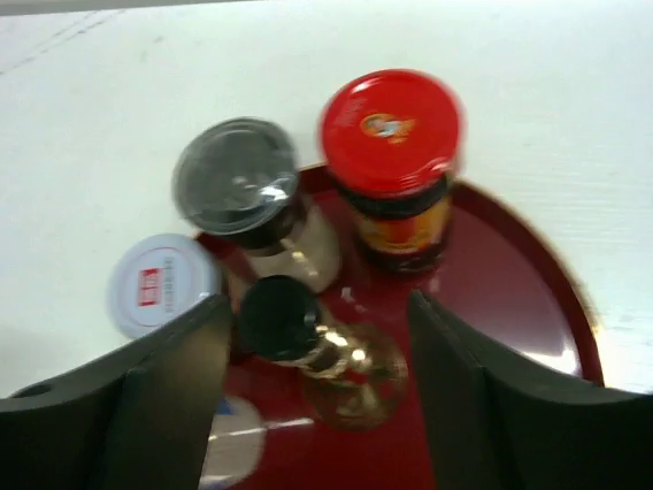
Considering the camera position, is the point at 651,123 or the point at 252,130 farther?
the point at 651,123

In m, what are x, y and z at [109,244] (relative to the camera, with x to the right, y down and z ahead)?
(-0.182, 0.000, 0.380)

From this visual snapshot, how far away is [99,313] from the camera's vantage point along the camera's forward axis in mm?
359

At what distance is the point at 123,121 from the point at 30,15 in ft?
0.752

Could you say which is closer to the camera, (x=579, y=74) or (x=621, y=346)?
(x=621, y=346)

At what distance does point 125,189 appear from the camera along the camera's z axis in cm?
39.7

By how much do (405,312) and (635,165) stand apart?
195 millimetres

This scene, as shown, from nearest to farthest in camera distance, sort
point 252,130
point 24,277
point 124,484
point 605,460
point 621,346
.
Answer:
1. point 605,460
2. point 124,484
3. point 252,130
4. point 621,346
5. point 24,277

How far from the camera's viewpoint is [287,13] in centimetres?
43.6

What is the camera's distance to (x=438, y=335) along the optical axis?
0.107 m

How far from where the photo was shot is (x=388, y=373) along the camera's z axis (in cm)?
29.4

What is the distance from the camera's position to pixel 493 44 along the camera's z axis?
376 mm

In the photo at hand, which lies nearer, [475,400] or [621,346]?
[475,400]

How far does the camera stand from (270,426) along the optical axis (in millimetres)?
298

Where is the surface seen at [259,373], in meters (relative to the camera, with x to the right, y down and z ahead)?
(-0.046, 0.088, 0.313)

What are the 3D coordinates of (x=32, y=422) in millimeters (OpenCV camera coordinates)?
(-35, 21, 54)

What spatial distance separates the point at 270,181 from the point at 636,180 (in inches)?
10.38

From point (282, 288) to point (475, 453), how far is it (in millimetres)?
144

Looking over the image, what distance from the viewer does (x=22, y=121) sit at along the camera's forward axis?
17.99 inches

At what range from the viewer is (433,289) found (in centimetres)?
30.9

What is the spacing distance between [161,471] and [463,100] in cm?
34.6

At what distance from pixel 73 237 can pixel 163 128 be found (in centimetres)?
12.5

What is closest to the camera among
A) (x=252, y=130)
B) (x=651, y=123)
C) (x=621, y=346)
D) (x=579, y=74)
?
(x=252, y=130)
